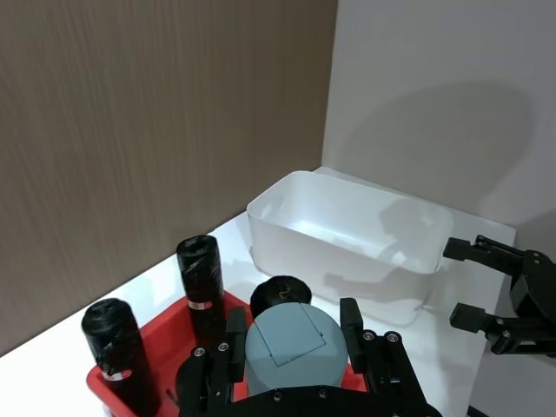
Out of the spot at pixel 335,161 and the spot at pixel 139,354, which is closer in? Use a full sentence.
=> Of the two, the spot at pixel 335,161 and the spot at pixel 139,354, the one nearest the camera is the spot at pixel 139,354.
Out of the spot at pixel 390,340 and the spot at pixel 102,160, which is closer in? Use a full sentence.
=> Of the two, the spot at pixel 390,340 and the spot at pixel 102,160, the one nearest the camera is the spot at pixel 390,340.
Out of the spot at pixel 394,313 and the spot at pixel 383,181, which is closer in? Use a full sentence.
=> Of the two, the spot at pixel 394,313 and the spot at pixel 383,181, the one nearest the camera is the spot at pixel 394,313.
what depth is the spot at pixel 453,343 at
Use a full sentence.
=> Looking through the camera, the spot at pixel 453,343 is about 18.6 in away.
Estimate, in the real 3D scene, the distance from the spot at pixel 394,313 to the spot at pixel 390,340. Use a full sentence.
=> The spot at pixel 394,313 and the spot at pixel 390,340 sit about 13.7 in from each other.
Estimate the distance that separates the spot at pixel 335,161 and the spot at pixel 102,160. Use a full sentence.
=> The vector from the spot at pixel 335,161 to the spot at pixel 102,160 has a length of 24.3 in.
